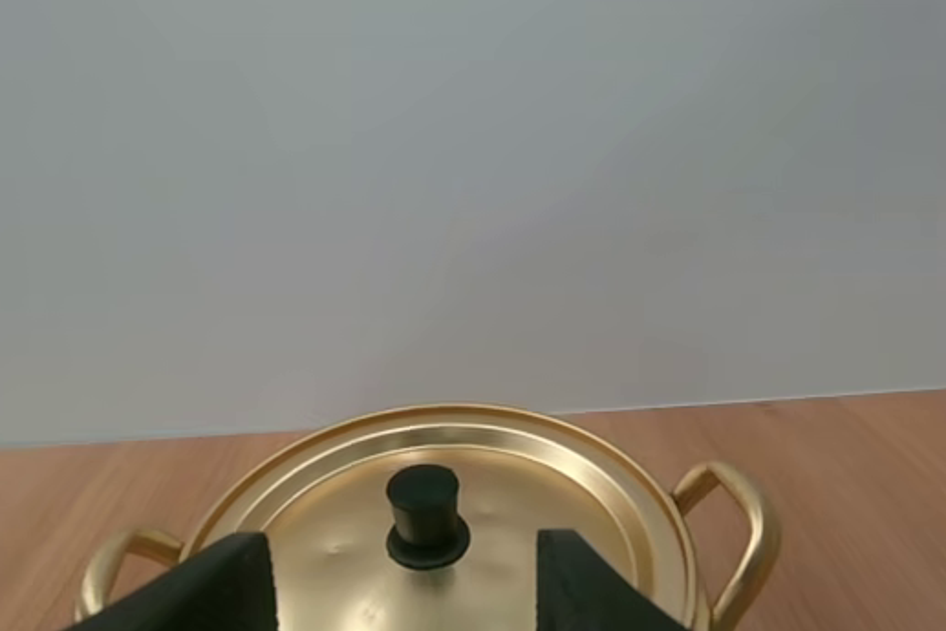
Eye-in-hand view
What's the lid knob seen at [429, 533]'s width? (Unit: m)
~0.020 m

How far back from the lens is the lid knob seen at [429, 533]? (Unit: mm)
~214 mm

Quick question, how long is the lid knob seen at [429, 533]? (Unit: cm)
~3.1 cm

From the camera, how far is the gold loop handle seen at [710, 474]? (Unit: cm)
~23.7 cm

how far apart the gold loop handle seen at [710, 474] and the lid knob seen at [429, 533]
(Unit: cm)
~9.6 cm

